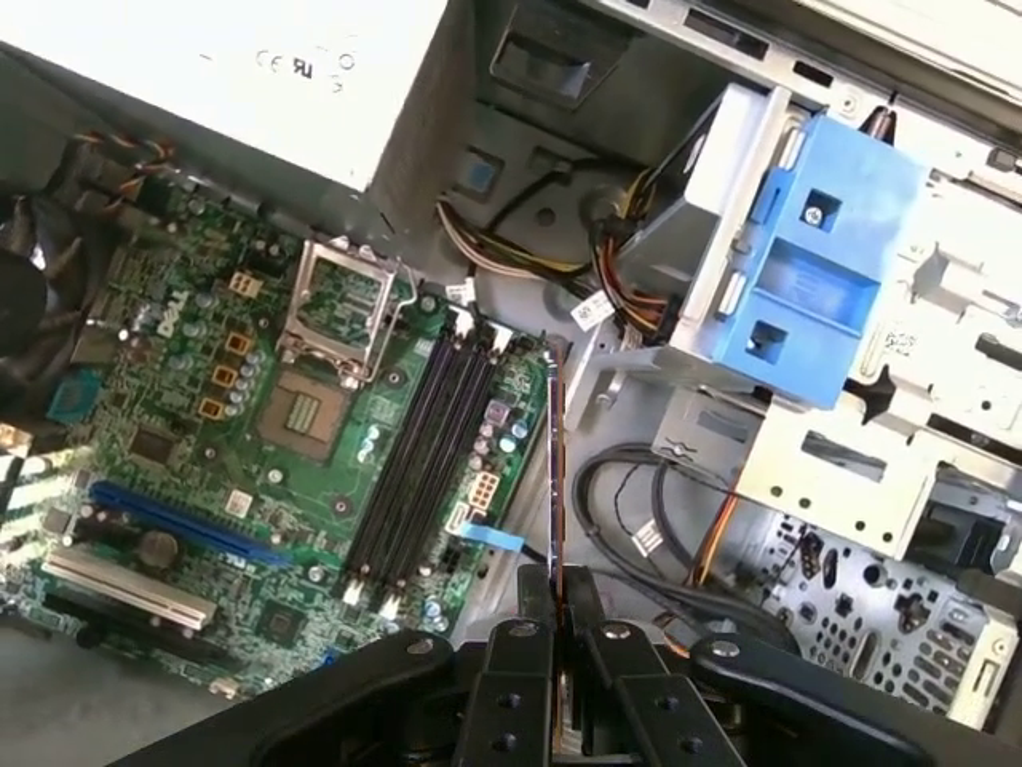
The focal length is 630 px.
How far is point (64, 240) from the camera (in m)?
0.252
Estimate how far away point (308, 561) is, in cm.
34.0
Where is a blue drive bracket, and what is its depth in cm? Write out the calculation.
Position in the image: (827, 214)
Edge pixels: (762, 384), (864, 134)
Apparent size = √((864 - 762)² + (384 - 134)²) = 270 px
Actual size ≈ 8.2 cm
Distance from the camera = focal length × actual size / apparent size = 630 × 8.2 / 270 = 19.1 cm
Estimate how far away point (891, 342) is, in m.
0.202
